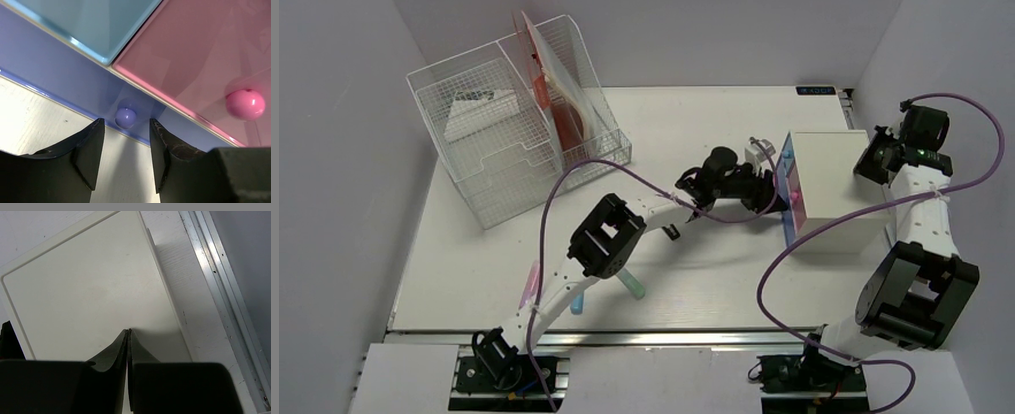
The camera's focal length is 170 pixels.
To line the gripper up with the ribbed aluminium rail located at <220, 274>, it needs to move 154 millimetres to the right.
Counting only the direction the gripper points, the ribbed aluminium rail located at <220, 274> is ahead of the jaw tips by 157 millimetres.
